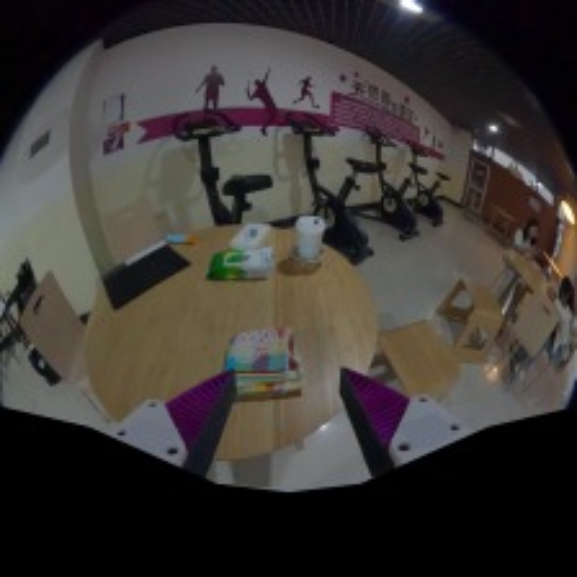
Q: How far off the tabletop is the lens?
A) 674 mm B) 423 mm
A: B)
